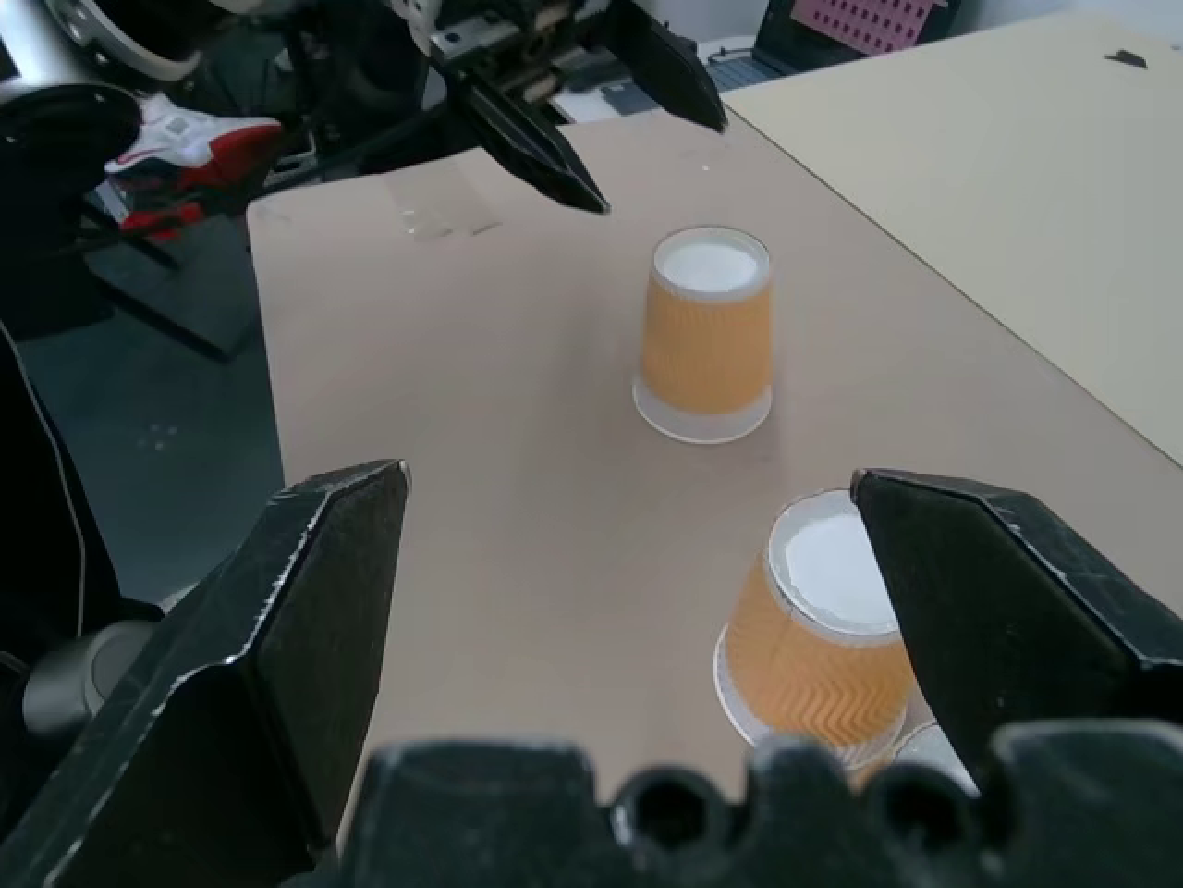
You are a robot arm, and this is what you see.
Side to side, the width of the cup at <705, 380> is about 57 millimeters.
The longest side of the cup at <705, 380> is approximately 101 millimeters.
